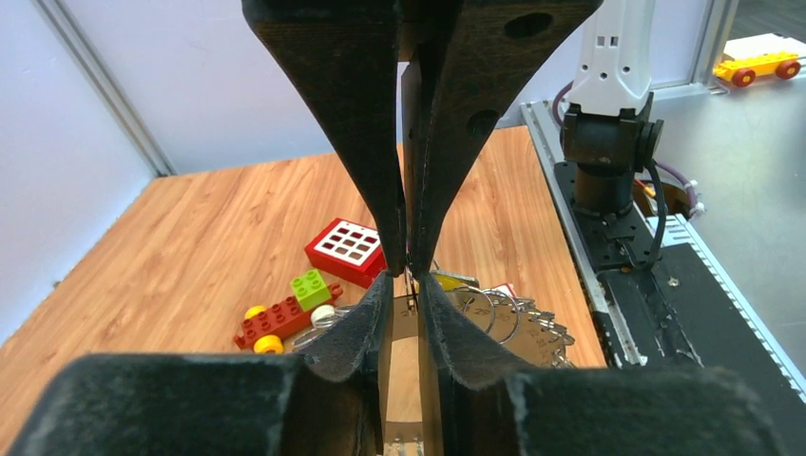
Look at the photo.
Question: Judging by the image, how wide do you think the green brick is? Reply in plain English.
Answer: 3.1 cm

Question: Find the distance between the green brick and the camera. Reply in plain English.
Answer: Around 42.7 cm.

